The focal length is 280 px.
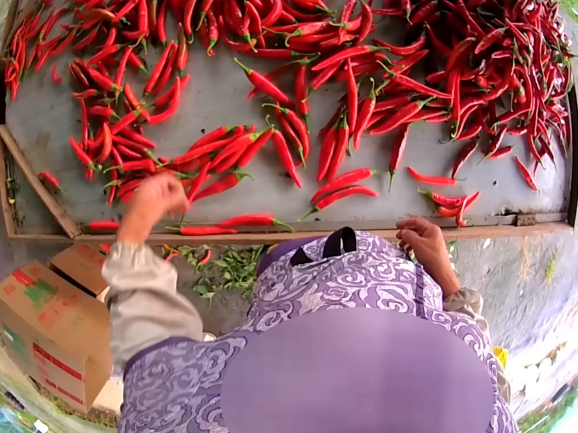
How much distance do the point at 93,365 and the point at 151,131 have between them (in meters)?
0.83

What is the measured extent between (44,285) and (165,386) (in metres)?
1.03

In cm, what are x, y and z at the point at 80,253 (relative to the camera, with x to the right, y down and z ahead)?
(-100.6, 17.9, 106.6)

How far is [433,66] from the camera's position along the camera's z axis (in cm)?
48.9

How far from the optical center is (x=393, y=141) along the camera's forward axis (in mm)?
538

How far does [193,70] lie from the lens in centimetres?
52.2

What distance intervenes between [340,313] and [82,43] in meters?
0.85

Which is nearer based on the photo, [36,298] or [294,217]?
[294,217]

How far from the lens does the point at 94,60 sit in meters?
0.48

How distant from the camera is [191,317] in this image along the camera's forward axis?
1.340 feet

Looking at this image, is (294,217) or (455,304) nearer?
(455,304)

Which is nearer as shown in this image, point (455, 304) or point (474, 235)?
point (455, 304)

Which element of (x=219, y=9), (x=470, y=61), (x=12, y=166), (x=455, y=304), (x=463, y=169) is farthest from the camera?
(x=12, y=166)

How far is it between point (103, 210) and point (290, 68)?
577mm

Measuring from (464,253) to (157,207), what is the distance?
5.492 ft

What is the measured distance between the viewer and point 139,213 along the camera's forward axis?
15.71 inches

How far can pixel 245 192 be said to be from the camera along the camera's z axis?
22.41 inches

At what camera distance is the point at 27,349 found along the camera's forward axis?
64.1 centimetres

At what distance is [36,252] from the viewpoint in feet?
4.57

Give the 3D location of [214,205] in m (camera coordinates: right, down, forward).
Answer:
(-0.159, -0.024, 0.582)

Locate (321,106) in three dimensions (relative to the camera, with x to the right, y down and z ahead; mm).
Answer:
(72, -222, 534)

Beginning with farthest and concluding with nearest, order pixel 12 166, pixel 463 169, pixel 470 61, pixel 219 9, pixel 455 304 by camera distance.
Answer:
pixel 12 166
pixel 463 169
pixel 219 9
pixel 470 61
pixel 455 304

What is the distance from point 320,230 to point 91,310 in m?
0.91
